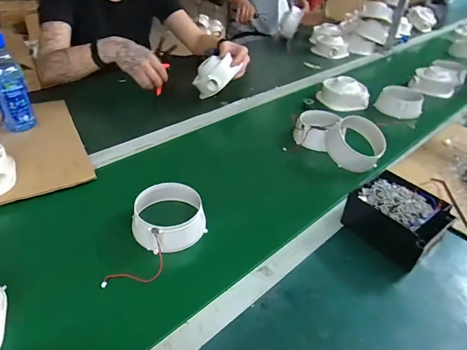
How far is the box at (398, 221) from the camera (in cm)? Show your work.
Edge pixels: (355, 189), (433, 245)
True size: about 16.7 cm
Apparent size = sqrt((433 - 355)^2 + (245 - 189)^2) = 96 px
Focal length: about 340 px
Depth = focal length * true size / apparent size = 340 * 16.7 / 96 = 59.1 cm
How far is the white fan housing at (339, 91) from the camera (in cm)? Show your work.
Edge pixels: (315, 95), (370, 95)
True size: about 16.4 cm
Apparent size = 370 - 315 = 55 px
Depth = focal length * true size / apparent size = 340 * 16.4 / 55 = 101.4 cm
